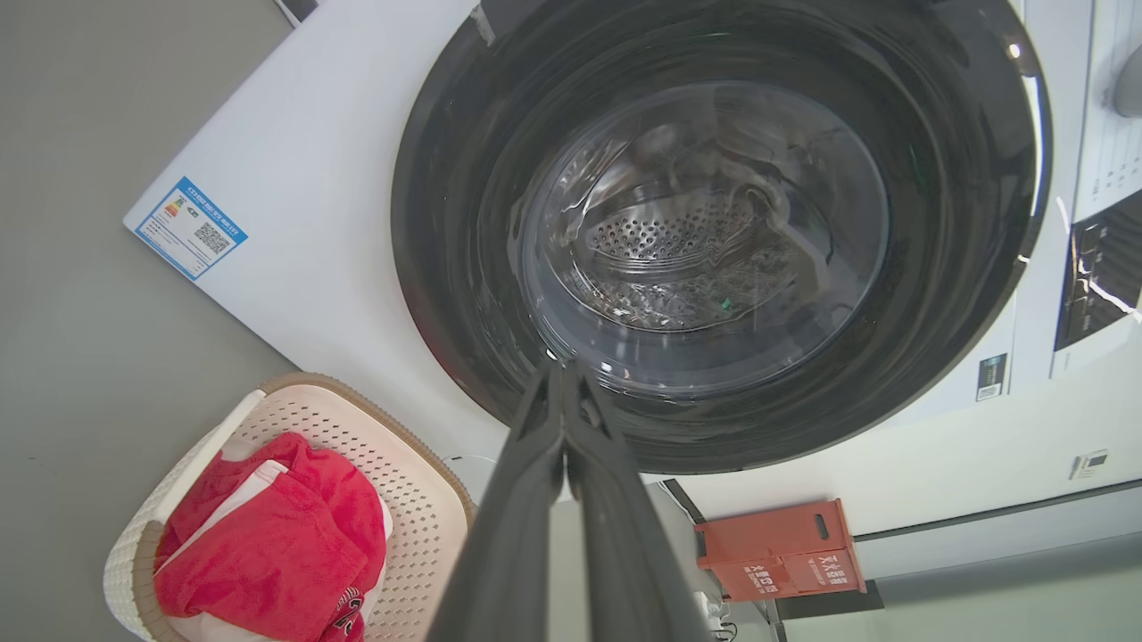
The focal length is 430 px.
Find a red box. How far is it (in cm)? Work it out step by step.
Pixel: (776, 548)
Edges: (697, 561), (852, 545)
Apparent span = √((852 - 697)² + (561 - 545)²) = 156 px
Physical span ≈ 41.8 cm
Distance from the camera = focal length · physical span / apparent span = 430 · 41.8 / 156 = 115.2 cm
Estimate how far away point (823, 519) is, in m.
1.21
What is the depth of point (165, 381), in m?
0.38
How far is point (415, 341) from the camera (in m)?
0.45
